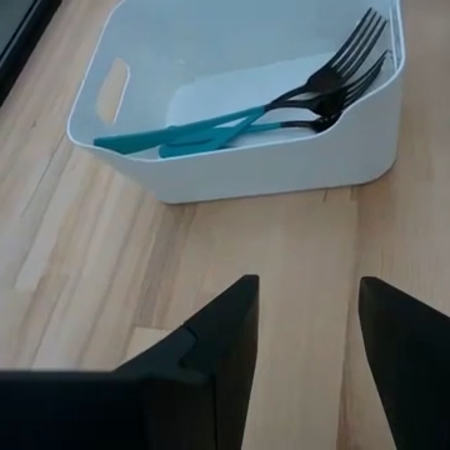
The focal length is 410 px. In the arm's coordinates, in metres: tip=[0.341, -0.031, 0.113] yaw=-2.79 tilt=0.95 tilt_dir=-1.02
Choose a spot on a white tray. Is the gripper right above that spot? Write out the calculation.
White tray: pixel (253, 169)
Where the gripper would land: (361, 387)
Gap right in the image ≈ -0.046 m
Gap up in the image ≈ 0.118 m
Image right, in the arm's axes = (cos(yaw), sin(yaw)) = (cos(-2.79), sin(-2.79)) = (-0.939, -0.344)
Image up, in the arm's axes = (-sin(yaw), cos(yaw)) = (0.344, -0.939)
Move = gap right × image right + gap up × image up = -0.046 × (-0.939, -0.344) + 0.118 × (0.344, -0.939) = (0.084, -0.095) m
Goal = tip + move = (0.341, -0.031) + (0.084, -0.095) = (0.425, -0.126) m
Length of the move = √(0.084² + (-0.095)²) = 0.127 m
Lined up (within 0.02 m)? 0.127 ≥ 0.02, so no
